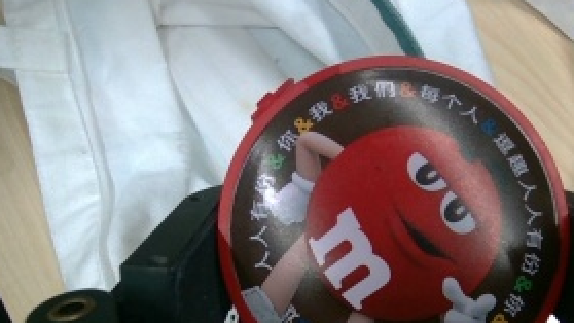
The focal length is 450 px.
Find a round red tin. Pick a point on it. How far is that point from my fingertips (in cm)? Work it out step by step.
Where the fingertips would meet: at (377, 219), depth ≈ 11.2 cm
Round red tin: at (391, 237), depth ≈ 7.6 cm
Forward = object depth - fingertip depth = 7.6 - 11.2 = -3.6 cm
Right of the fingertips ≈ -0.1 cm
Down from the fingertips ≈ 0.0 cm
Distance = √(forward² + right² + down²) = √((-3.6)² + (-0.1)² + 0.0²) = 3.6 cm
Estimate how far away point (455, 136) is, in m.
0.078
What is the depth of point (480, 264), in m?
0.077
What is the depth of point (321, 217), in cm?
7.6
